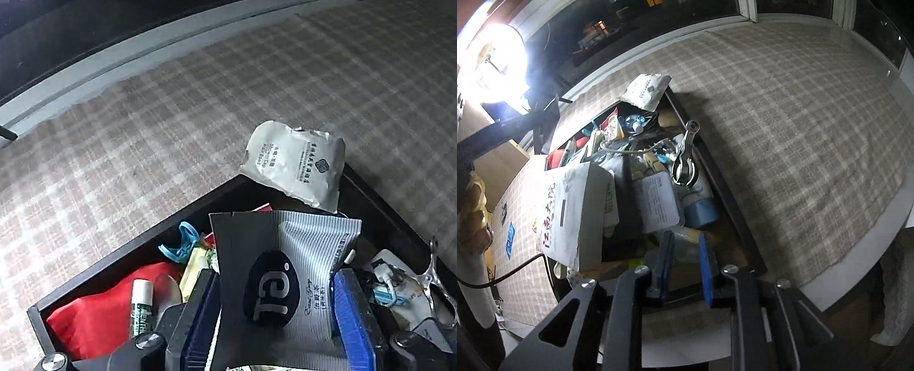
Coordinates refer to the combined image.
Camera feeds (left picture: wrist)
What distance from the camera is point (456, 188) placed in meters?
0.355

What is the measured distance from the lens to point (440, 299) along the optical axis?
0.240 metres

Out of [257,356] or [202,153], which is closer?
[257,356]

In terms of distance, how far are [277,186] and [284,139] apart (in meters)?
0.045

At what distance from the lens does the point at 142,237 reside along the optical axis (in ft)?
0.916

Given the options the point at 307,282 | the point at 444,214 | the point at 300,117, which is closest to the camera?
the point at 307,282

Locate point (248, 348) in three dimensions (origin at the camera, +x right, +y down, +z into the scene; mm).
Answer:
(6, 68, 125)

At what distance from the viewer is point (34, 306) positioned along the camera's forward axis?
23.8 cm

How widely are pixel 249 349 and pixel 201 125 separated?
0.326m

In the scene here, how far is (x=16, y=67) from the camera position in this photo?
389mm

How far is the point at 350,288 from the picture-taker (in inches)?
3.94

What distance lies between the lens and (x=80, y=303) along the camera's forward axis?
23.9 centimetres

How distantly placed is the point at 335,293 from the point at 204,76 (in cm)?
41.0

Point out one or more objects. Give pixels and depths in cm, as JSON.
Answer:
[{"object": "dark container", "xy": [90, 284], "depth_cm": 25.8}, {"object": "checked tablecloth", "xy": [336, 85], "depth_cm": 45.1}, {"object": "metal clip", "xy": [435, 280], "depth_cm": 23.5}, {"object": "white packet", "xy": [296, 163], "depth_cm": 28.6}, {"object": "lip balm stick", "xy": [141, 308], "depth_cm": 23.2}, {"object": "grey striped sachet", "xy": [282, 289], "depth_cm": 12.5}]

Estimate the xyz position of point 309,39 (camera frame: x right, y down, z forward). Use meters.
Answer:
(0.131, -0.251, 0.513)

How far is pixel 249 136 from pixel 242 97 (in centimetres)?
7.0

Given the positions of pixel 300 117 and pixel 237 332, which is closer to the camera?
pixel 237 332

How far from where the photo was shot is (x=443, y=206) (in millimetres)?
343
